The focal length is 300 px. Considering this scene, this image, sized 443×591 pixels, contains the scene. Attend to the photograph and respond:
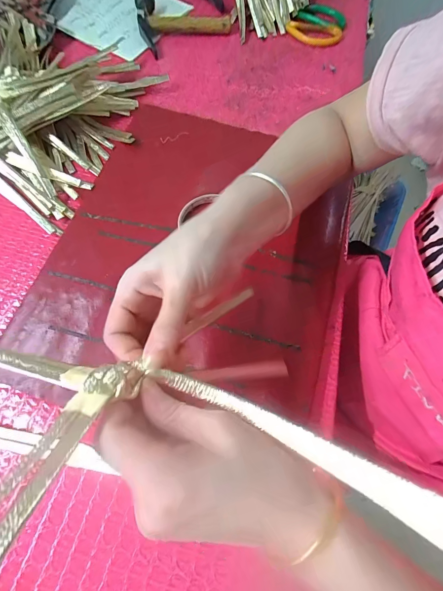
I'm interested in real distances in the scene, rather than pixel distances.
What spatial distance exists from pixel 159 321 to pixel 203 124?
350 millimetres

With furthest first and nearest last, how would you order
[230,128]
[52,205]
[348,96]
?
[230,128], [52,205], [348,96]

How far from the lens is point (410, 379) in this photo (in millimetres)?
274

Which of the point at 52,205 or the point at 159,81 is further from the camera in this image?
the point at 159,81

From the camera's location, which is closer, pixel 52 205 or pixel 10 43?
pixel 52 205

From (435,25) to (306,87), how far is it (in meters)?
0.299

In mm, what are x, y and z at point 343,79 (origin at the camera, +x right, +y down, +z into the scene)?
(199, -353, 489)

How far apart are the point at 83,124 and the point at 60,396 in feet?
1.218

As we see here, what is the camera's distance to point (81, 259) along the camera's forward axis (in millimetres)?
326

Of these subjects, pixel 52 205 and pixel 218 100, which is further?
pixel 218 100

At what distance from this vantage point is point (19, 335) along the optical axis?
11.59 inches

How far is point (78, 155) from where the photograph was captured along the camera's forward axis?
1.299 ft

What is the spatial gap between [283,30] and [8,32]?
443 millimetres

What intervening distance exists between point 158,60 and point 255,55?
16.2cm

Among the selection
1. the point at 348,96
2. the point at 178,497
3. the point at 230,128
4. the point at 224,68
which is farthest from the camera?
the point at 224,68

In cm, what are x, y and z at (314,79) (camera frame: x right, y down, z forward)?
(14.9, -34.5, 47.9)

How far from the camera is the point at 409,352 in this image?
25.8 cm

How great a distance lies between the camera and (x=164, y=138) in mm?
400

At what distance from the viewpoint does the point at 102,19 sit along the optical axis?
1.738ft

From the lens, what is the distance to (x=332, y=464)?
0.461ft

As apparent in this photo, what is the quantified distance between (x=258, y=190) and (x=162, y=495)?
190 mm

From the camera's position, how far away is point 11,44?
0.453 metres

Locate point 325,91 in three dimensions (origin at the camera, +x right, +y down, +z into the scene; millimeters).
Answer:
(163, -321, 471)
